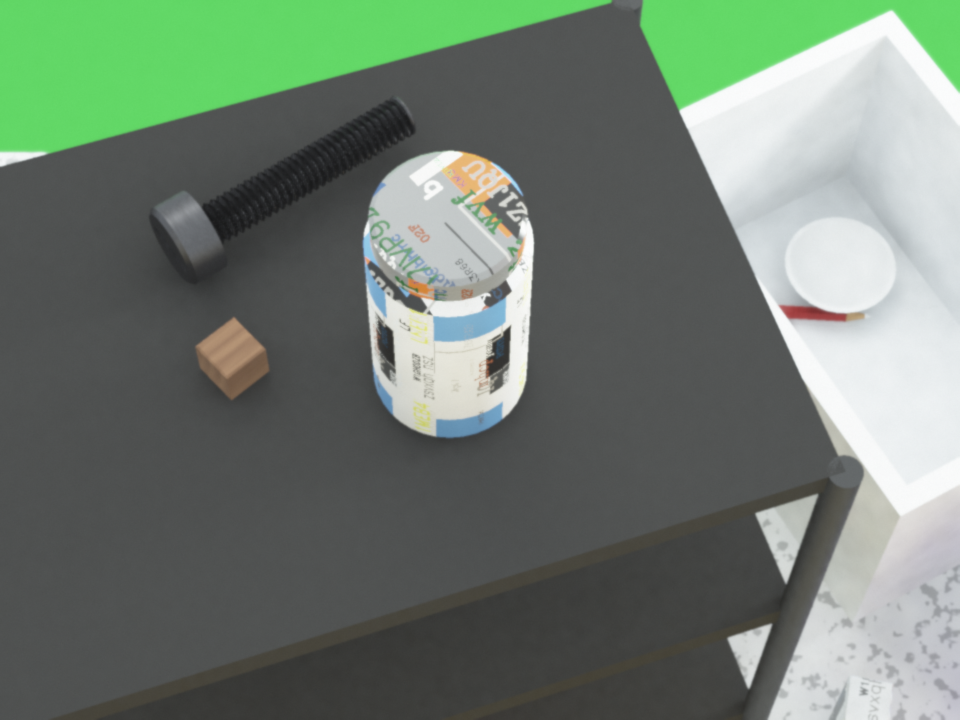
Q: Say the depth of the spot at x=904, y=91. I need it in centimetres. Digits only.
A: 138.1
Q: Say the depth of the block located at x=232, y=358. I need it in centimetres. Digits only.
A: 88.6
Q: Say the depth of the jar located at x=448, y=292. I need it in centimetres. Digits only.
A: 78.4
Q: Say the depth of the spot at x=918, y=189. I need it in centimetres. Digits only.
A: 142.4
